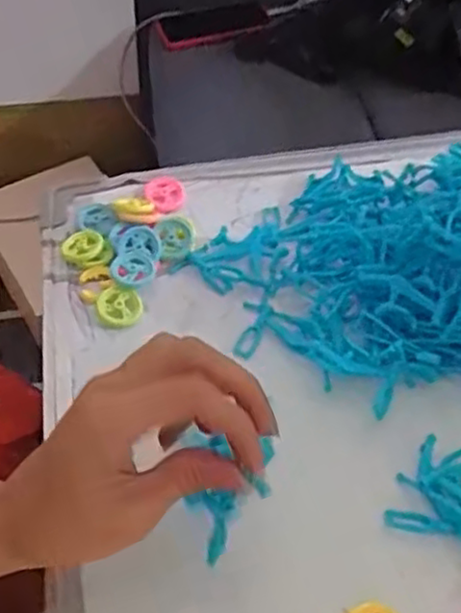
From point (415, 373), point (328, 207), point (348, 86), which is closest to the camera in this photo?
point (415, 373)

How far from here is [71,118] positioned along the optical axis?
121.0 centimetres

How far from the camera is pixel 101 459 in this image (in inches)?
10.84

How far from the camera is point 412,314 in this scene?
41.9 centimetres

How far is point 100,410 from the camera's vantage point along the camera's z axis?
0.922 feet

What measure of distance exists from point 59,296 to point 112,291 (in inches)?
1.52

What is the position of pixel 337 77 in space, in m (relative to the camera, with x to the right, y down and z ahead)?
(0.138, -0.309, 1.006)

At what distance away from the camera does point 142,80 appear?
120.4cm

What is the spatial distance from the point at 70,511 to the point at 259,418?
88 millimetres

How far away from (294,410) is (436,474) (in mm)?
92

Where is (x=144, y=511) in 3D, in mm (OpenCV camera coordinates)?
(-35, 84, 275)

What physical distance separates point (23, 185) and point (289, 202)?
76.6cm

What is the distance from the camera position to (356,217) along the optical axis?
477mm

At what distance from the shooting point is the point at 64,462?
0.276 meters

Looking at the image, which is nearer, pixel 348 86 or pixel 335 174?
pixel 335 174

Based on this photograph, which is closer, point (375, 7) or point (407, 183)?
point (407, 183)

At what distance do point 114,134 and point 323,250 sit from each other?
89.3 centimetres

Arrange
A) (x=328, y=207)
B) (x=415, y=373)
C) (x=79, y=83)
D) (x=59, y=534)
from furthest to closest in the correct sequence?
(x=79, y=83) → (x=328, y=207) → (x=415, y=373) → (x=59, y=534)

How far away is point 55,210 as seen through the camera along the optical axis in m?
0.508

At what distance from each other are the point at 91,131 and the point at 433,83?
1.915 ft

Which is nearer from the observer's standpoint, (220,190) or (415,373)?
(415,373)

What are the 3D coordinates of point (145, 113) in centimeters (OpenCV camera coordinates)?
(-15.5, -33.8, 125.1)

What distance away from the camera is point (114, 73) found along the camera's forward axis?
1171 mm
